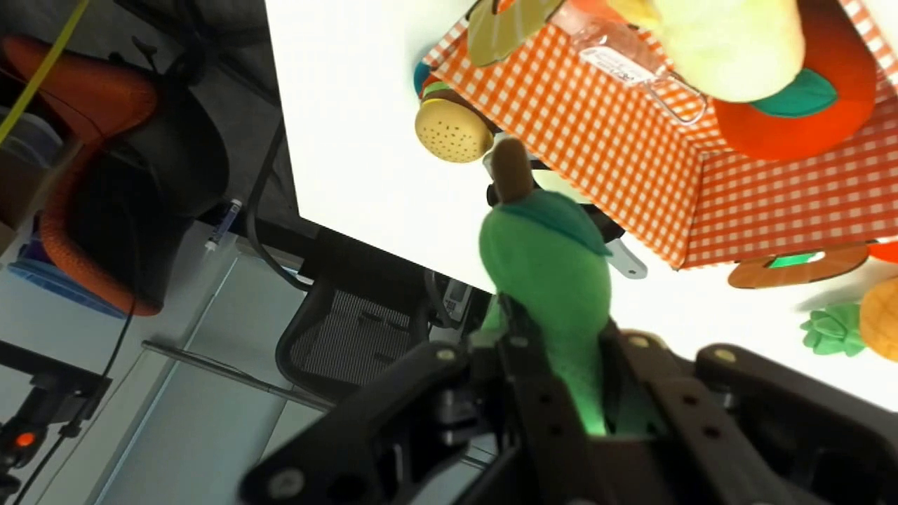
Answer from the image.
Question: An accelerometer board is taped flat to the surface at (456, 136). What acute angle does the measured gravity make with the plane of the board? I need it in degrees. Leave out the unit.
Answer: 75

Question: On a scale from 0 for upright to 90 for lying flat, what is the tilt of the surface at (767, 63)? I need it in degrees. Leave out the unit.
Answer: 70

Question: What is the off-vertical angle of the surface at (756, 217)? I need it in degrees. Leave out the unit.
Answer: 13

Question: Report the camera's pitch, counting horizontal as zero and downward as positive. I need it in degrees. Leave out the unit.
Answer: 25

